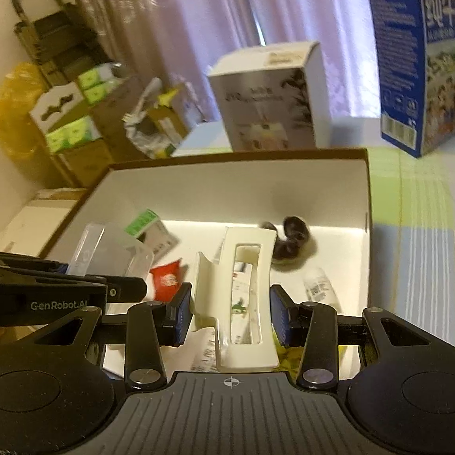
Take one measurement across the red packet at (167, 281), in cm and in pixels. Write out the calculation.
Actual span ≈ 3.2 cm
Opposite edges: (153, 284), (179, 279)
Span in pixels = √((179 - 153)² + (284 - 279)²) = 26 px
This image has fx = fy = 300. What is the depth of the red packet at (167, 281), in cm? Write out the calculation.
Distance from the camera = focal length × actual span / span in pixels = 300 × 3.2 / 26 = 36.9 cm
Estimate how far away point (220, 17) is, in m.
1.198
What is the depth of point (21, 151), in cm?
117.2
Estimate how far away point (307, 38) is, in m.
1.150
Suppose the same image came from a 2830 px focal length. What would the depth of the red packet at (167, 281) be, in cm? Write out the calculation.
Distance from the camera = focal length × actual span / span in pixels = 2830 × 3.2 / 26 = 348.3 cm
